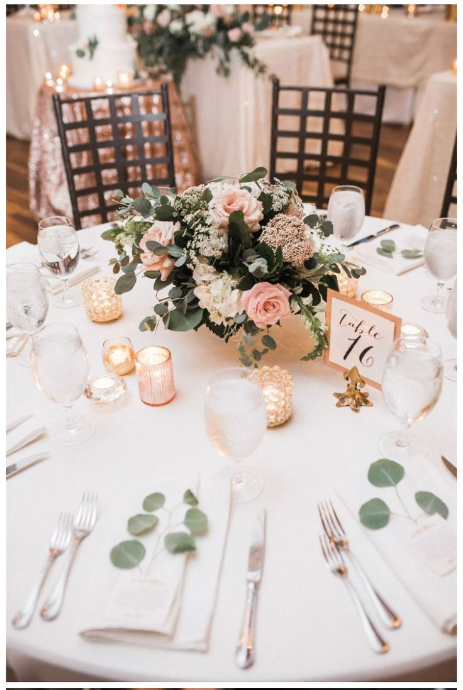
(1) How far apart are the dinner knife at <251, 594> and the background floral arrangement at <229, 258> in real space, point to point?
Solution: They're about 519 mm apart.
(2) What's the depth to the folded white napkin at <168, 577>?
Solution: 948 mm or so.
(3) which is deeper the stemmed wine glass at <236, 426> or the background floral arrangement at <229, 258>
Solution: Looks like the background floral arrangement.
(4) What's the depth of the dinner knife at <251, 594> in this frame?
Solution: 933 mm or so.
(5) Which one is farther, camera-wise: the point at <412, 267> or the point at <424, 555>?
Solution: That's the point at <412, 267>.
